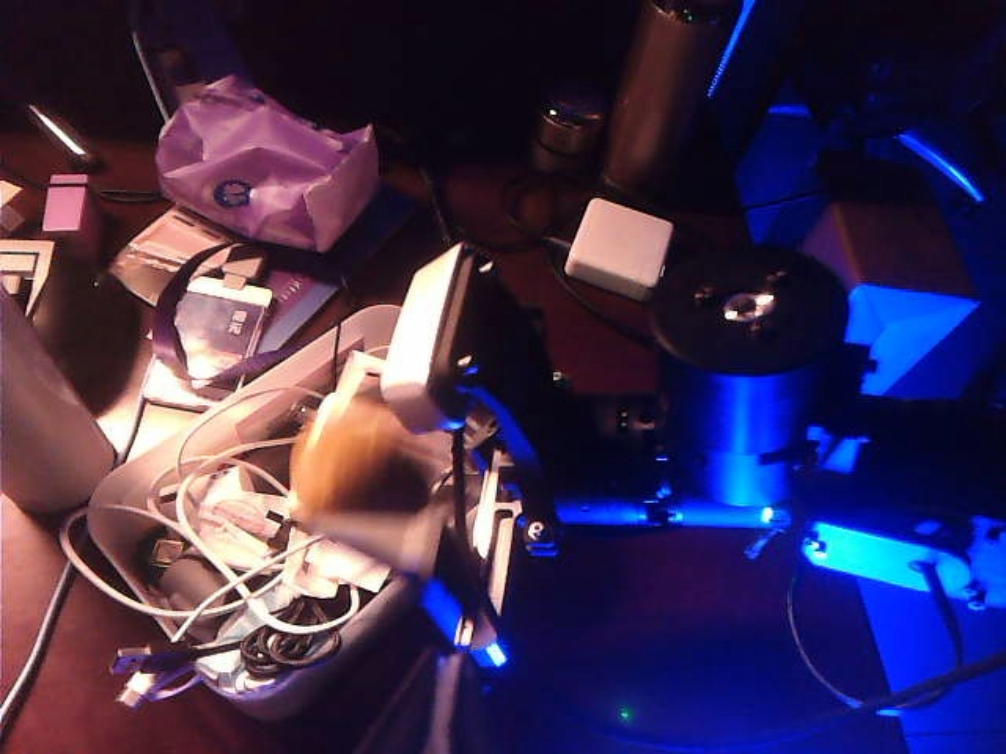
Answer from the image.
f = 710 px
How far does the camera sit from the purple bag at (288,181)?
52.3 cm
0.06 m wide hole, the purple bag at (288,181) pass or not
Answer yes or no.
no
